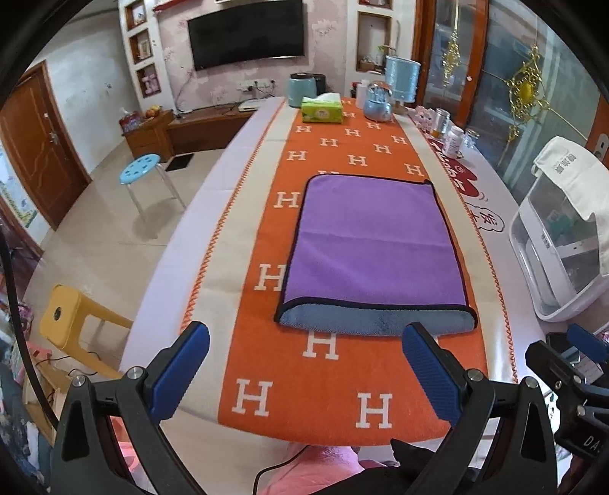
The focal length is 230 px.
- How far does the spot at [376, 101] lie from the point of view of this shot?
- 649 millimetres
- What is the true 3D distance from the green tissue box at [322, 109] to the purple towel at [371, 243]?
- 521 millimetres
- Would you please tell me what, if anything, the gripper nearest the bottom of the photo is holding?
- The gripper is not holding anything, as its jaws are open and apart.
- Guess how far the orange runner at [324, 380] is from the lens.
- 257 millimetres
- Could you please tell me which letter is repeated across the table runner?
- The letter H
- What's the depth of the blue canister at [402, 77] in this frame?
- 630 millimetres
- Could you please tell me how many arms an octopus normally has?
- An octopus normally has eight arms.
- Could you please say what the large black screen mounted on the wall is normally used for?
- It is normally used for watching television programmes and films.
